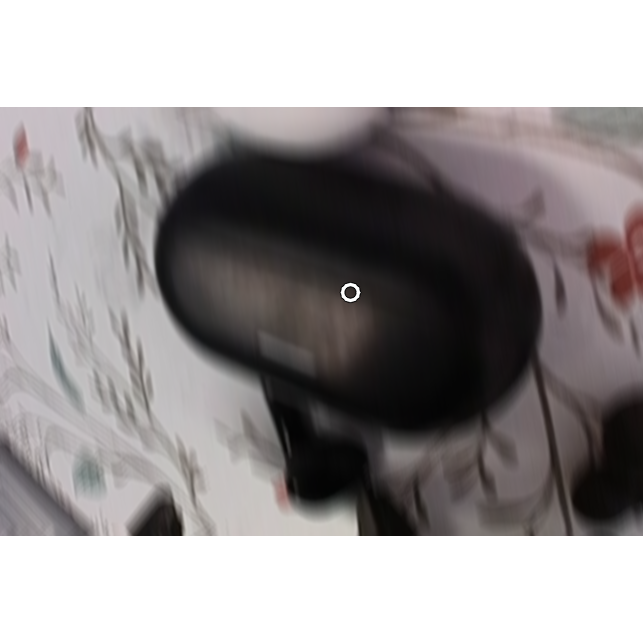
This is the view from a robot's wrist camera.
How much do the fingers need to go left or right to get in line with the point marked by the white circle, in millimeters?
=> 10 mm to the right
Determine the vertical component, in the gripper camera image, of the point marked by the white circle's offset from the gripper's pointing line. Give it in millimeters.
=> 60 mm up
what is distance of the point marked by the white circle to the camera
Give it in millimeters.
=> roughly 60 mm
